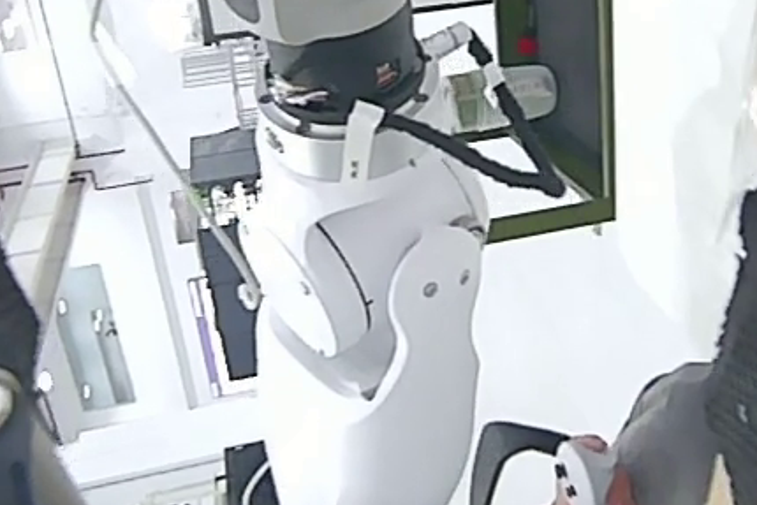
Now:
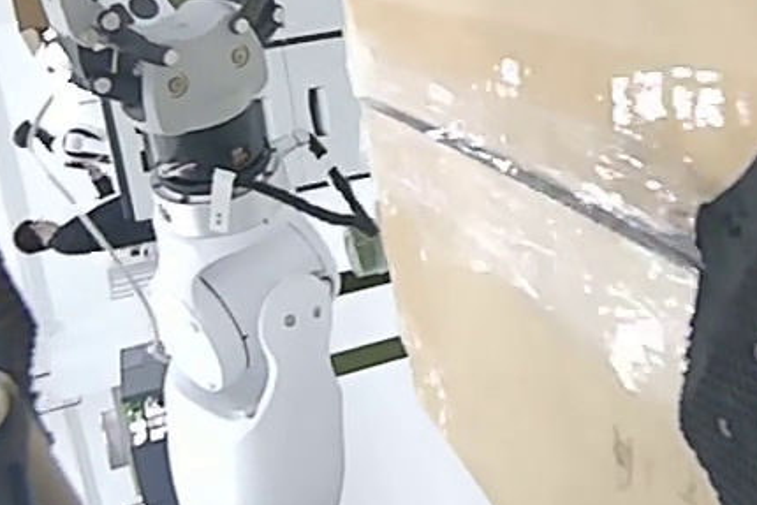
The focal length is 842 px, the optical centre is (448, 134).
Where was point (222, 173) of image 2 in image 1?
[364, 108]
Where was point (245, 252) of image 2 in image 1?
[381, 202]
